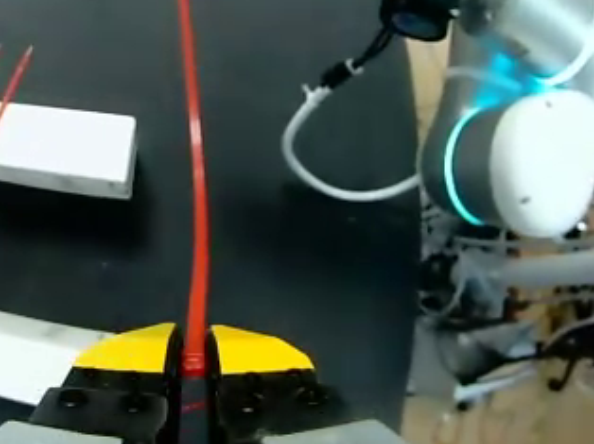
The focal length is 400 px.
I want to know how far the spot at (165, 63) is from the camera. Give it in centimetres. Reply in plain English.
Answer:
The camera sees the spot at (165, 63) at a depth of 45.6 centimetres.
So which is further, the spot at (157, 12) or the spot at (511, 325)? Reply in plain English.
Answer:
Given the spot at (157, 12) and the spot at (511, 325), the farther one from the lens is the spot at (511, 325).
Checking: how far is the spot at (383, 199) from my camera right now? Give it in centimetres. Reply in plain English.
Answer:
The estimated depth of the spot at (383, 199) from the camera is 54.9 centimetres.
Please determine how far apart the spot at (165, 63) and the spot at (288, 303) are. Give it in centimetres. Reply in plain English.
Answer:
Straight-line distance, the spot at (165, 63) to the spot at (288, 303): 33.7 centimetres.
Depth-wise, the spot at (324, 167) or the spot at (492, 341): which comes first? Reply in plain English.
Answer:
For the spot at (324, 167) versus the spot at (492, 341), closer to the camera is the spot at (324, 167).
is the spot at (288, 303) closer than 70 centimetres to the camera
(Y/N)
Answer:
Y
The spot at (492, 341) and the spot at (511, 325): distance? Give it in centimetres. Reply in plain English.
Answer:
The distance of the spot at (492, 341) from the spot at (511, 325) is about 11.2 centimetres.
